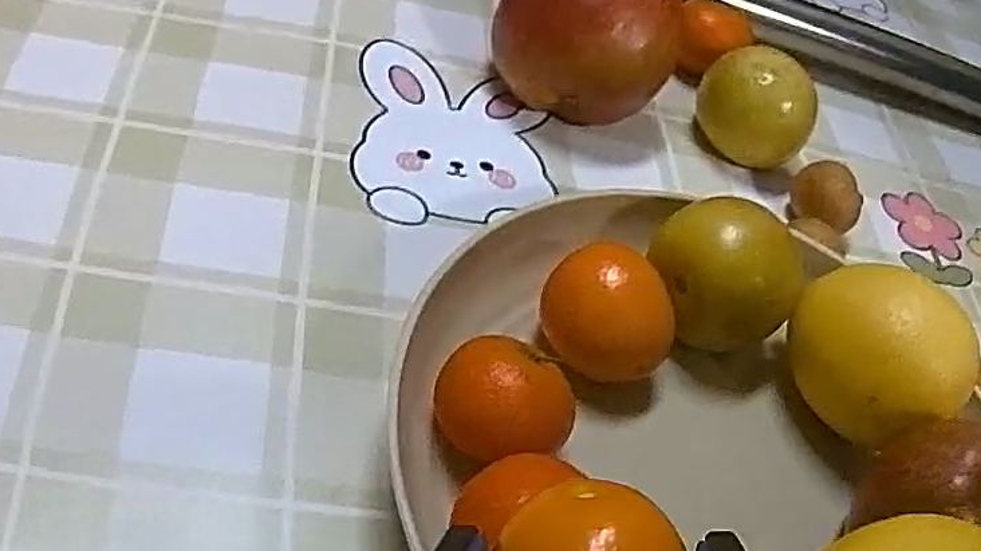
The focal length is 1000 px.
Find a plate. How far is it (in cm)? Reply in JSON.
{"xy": [712, 439], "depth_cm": 28.8}
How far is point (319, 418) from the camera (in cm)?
24.8
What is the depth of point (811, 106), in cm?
37.8
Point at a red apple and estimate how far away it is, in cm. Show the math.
Position in the image: (586, 34)
Opposite edges: (491, 35), (677, 41)
Span in the image = √((677 − 491)² + (41 − 35)²) = 186 px
Real span ≈ 6.6 cm
Depth = focal length × real span ÷ span in the image = 1000 × 6.6 ÷ 186 = 35.5 cm
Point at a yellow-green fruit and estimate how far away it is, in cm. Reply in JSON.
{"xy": [883, 354], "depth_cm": 27.4}
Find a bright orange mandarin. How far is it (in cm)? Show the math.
Position in the image: (504, 397)
Opposite edges: (433, 398), (574, 398)
Span in the image = 574 − 433 = 141 px
Real span ≈ 3.4 cm
Depth = focal length × real span ÷ span in the image = 1000 × 3.4 ÷ 141 = 24.1 cm
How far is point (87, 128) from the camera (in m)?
0.28
